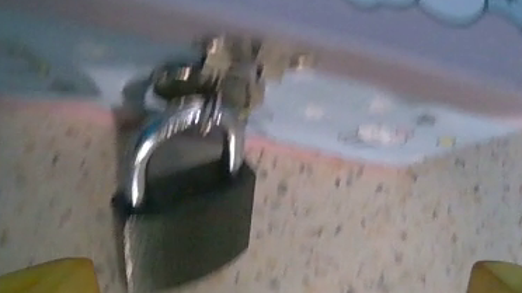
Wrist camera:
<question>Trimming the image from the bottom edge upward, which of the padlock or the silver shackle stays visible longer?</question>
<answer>the silver shackle</answer>
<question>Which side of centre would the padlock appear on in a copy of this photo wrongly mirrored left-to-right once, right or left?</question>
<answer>right</answer>
